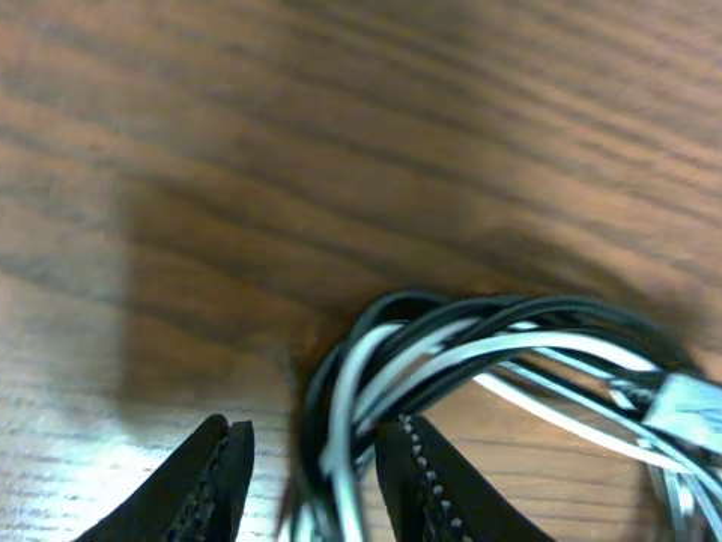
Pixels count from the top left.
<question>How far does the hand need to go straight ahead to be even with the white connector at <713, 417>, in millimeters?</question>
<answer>About 15 mm.</answer>
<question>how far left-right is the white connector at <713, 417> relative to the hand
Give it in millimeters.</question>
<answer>Right by 92 mm.</answer>
